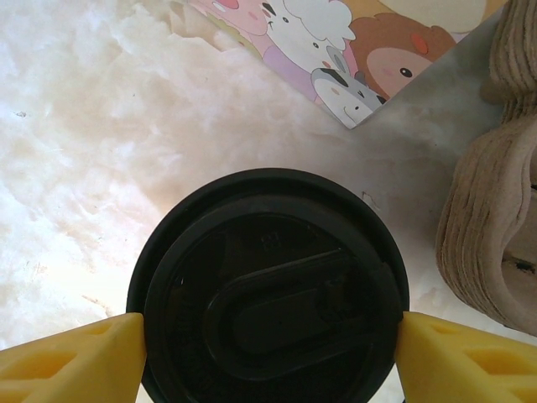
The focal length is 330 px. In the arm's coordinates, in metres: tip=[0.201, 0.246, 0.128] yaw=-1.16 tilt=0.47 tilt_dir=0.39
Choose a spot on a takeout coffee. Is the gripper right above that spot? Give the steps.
Takeout coffee: pixel (268, 286)
Spot straight below the gripper: (270, 329)
Error right in the image ≈ 0.000 m
Error up in the image ≈ 0.014 m
Image right, in the arm's axes = (cos(yaw), sin(yaw)) = (cos(-1.16), sin(-1.16)) = (0.399, -0.917)
Image up, in the arm's axes = (-sin(yaw), cos(yaw)) = (0.917, 0.399)
Move = error right * image right + error up * image up = 0.000 * (0.399, -0.917) + 0.014 * (0.917, 0.399) = (0.013, 0.006) m
New position = tip + move = (0.201, 0.246) + (0.013, 0.006) = (0.214, 0.252) m
Length of the move = sqrt(0.013^2 + 0.006^2) = 0.014 m
Lined up (within 0.02 m)? 0.014 < 0.02, so yes
